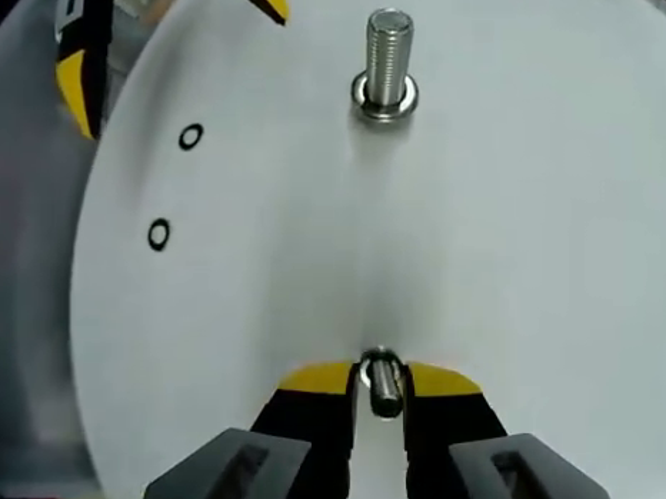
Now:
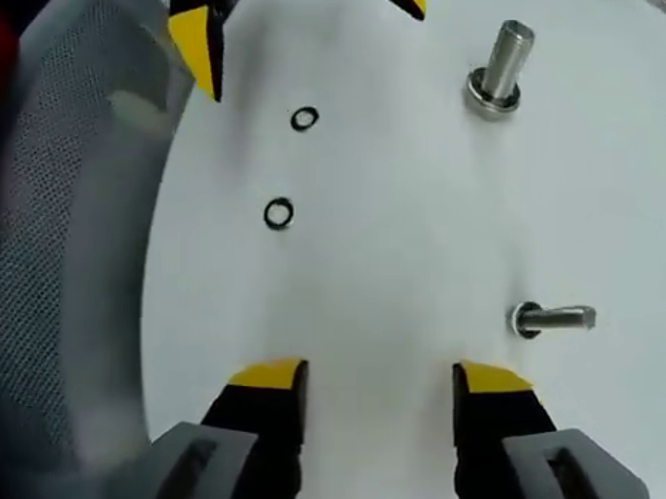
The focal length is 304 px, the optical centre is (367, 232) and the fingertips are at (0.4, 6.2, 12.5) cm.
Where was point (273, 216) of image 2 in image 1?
[154, 237]
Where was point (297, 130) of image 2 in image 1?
[184, 149]
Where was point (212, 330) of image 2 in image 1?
[115, 341]
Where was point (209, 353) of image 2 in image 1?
[114, 360]
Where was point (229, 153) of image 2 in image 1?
[131, 174]
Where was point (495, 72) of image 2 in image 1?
[378, 75]
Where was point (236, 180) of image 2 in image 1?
[133, 202]
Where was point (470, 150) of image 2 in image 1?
[355, 163]
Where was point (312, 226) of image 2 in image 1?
[190, 246]
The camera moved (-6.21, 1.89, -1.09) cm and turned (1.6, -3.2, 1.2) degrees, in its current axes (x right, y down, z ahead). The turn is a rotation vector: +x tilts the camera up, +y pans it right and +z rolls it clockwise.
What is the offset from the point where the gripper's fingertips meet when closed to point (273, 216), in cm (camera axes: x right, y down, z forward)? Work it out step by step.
In image 1: (154, 237)
Lens distortion: too large to triangulate
Depth by eye: about 16.3 cm
Right of the camera: about -5.2 cm
Down from the camera: about -0.9 cm
From the fingertips = (right, down, depth) - fingertips = (-5.2, -0.9, 16.3) - (0.4, 6.2, 12.5) = (-5.6, -7.1, 3.8) cm
Between the fingers? no
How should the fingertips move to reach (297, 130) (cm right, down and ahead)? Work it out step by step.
In image 1: (184, 149)
Lens distortion: too large to triangulate
Depth by eye: about 17.8 cm
Right of the camera: about -4.3 cm
Down from the camera: about -6.3 cm
From the fingertips = (right, down, depth) - fingertips = (-4.3, -6.3, 17.8) - (0.4, 6.2, 12.5) = (-4.7, -12.5, 5.3) cm
Between the fingers? no
